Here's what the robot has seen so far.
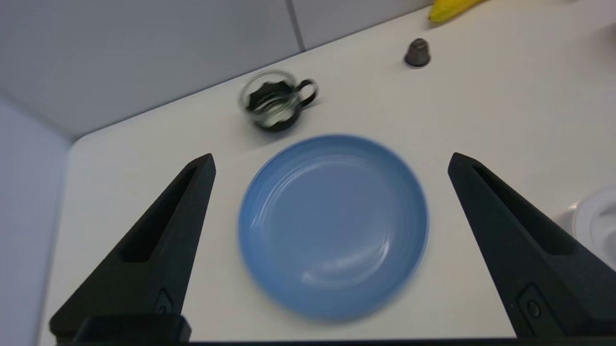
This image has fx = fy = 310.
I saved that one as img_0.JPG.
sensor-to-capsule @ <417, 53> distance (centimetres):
40.8
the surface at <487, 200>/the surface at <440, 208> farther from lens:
surface at <440, 208>
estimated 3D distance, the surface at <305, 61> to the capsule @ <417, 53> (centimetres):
16.9
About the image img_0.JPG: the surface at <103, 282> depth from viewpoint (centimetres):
6.6
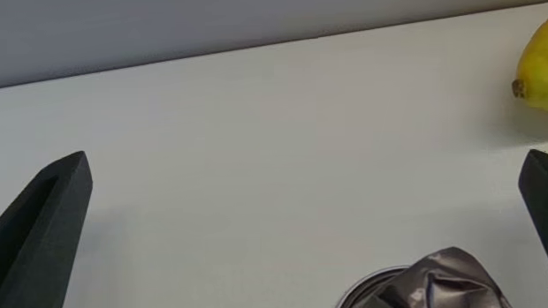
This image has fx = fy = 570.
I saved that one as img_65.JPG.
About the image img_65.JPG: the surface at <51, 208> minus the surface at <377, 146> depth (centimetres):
-6.2
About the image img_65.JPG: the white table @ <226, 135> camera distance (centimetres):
16.4
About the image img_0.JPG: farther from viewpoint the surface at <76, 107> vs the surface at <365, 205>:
surface at <76, 107>
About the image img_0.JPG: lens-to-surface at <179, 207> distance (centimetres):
8.8
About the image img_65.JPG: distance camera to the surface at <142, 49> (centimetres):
17.7
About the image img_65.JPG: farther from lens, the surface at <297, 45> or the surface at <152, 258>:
surface at <297, 45>
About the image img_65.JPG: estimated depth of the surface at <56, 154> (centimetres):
16.1
